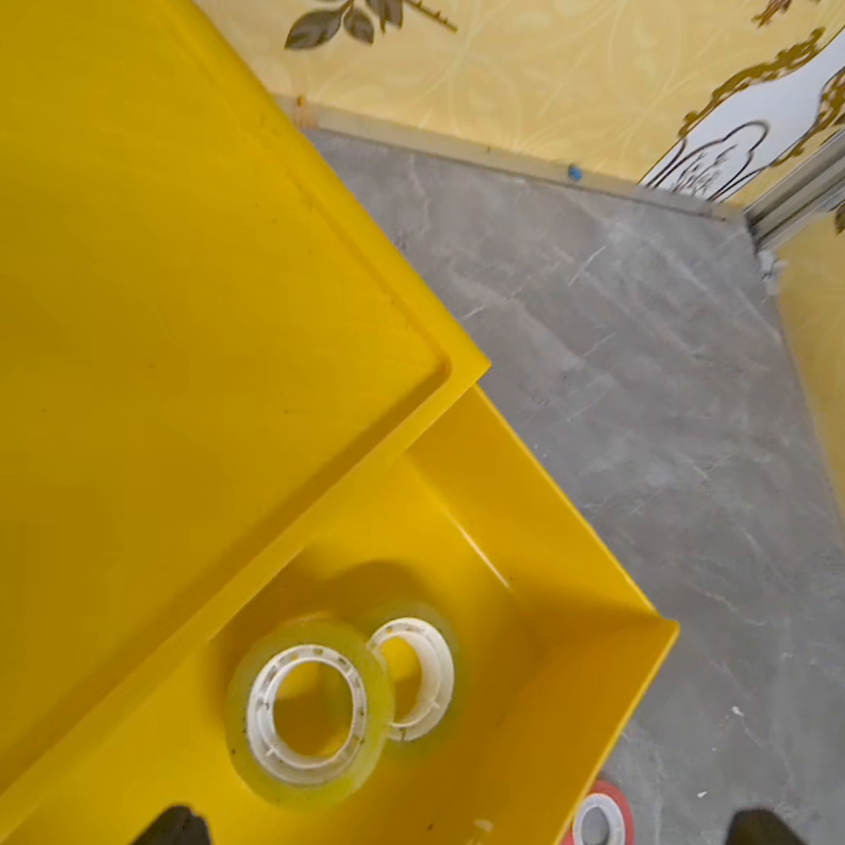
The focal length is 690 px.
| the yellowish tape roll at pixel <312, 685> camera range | 21 cm. |
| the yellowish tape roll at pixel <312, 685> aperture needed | 5 cm. |
